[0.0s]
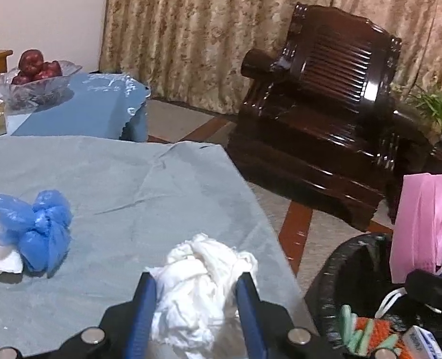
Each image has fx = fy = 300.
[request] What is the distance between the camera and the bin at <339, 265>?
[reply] Around 0.333 meters.
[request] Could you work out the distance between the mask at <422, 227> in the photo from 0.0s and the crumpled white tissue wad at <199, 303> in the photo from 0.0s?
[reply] Around 0.144 meters.
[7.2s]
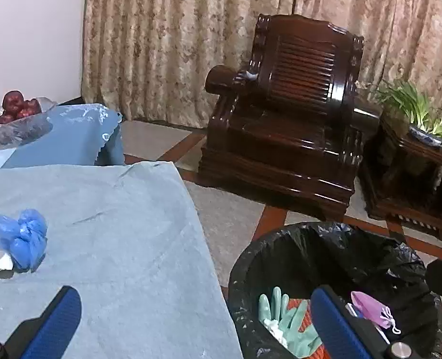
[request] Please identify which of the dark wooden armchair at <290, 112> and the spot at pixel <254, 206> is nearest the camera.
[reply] The spot at pixel <254, 206>.
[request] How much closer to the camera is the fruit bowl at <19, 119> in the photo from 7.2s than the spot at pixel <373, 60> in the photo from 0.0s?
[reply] 0.813 meters.
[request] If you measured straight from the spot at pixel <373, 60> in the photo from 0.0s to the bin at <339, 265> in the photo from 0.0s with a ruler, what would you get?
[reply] Around 1.672 meters.
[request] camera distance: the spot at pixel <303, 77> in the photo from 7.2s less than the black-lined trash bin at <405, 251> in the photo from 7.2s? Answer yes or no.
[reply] No.
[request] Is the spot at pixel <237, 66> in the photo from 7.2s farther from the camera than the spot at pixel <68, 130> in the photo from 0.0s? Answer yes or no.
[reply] Yes.
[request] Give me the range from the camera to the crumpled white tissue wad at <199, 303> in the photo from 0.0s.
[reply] Around 0.109 meters.
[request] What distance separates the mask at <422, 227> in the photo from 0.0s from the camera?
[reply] Around 0.152 meters.
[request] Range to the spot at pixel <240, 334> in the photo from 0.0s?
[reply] Around 0.112 meters.
